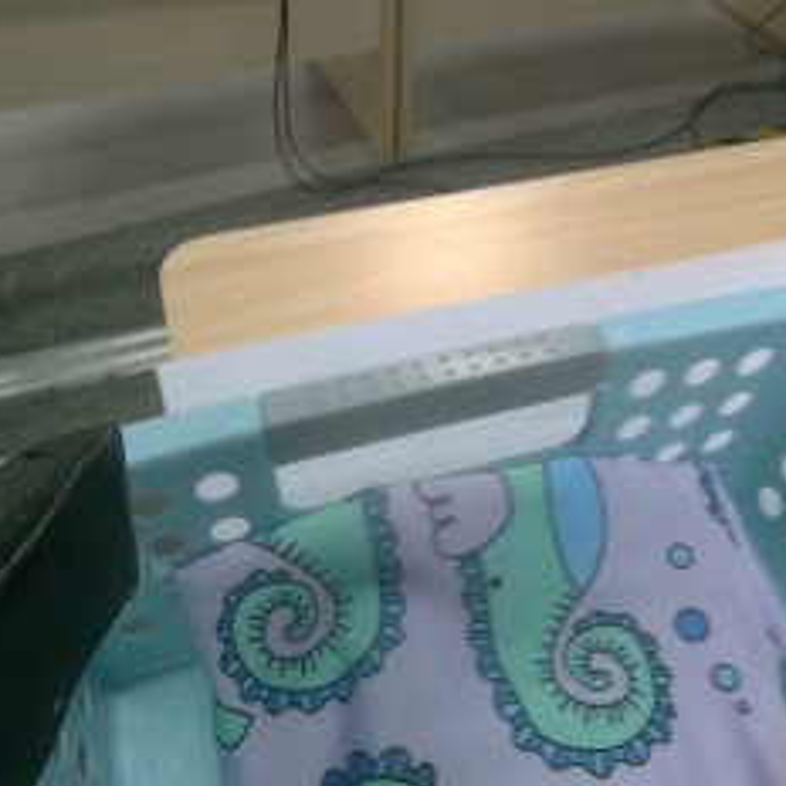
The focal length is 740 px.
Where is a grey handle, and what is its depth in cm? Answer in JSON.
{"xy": [384, 401], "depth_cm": 16.0}
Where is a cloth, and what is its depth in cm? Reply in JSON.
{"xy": [499, 642], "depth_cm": 17.4}
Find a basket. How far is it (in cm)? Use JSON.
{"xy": [713, 381], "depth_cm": 18.6}
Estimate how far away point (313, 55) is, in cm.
126.9
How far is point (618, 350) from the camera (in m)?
0.171
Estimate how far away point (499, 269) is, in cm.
34.6
